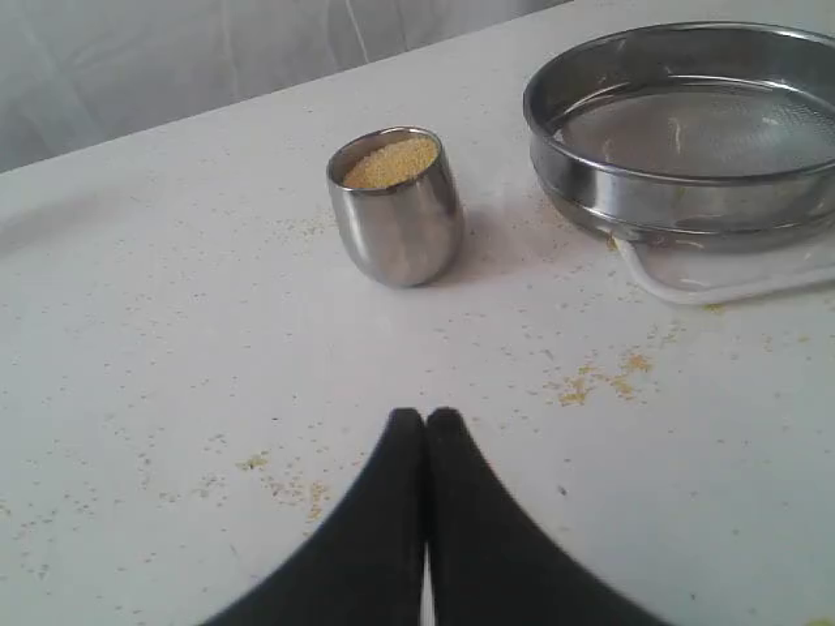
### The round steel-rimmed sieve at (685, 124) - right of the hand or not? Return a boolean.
True

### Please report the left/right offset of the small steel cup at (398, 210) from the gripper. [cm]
1.1 to the left

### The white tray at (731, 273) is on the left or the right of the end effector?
right

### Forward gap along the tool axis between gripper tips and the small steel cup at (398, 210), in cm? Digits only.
22.6

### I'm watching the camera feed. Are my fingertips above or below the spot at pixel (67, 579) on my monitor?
Above

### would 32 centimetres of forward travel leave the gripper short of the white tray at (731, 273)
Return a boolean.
False

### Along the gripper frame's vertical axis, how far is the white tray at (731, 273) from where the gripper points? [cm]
4.2 down

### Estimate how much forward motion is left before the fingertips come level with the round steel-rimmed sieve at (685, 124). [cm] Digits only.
36.1

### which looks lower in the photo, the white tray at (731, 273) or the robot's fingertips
The robot's fingertips

